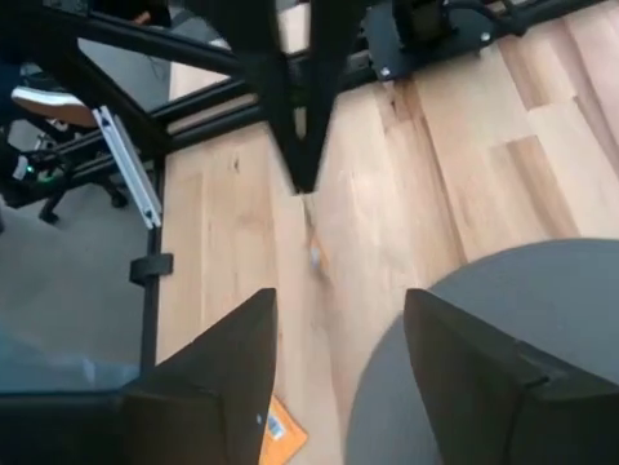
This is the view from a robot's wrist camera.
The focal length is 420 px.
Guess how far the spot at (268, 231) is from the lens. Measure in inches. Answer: 18.2
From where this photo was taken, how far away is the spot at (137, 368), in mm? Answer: 450
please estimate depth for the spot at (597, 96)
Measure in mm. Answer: 392
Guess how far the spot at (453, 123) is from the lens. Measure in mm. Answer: 434
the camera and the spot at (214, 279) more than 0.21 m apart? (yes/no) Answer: yes
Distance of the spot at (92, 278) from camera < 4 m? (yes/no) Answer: yes
